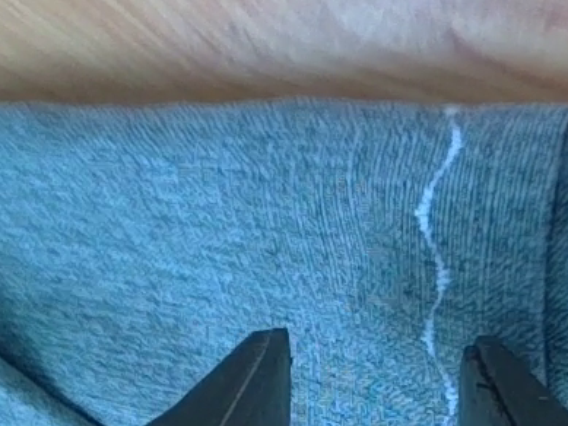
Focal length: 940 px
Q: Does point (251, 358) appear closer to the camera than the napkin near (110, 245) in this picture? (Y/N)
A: Y.
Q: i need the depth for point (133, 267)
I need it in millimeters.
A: About 201 mm.
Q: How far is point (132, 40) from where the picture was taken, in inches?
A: About 8.3 in.
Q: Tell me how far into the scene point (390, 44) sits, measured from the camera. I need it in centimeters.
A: About 18.6 cm.
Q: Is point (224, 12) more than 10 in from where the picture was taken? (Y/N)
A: N.
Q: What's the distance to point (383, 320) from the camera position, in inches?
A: About 6.8 in.
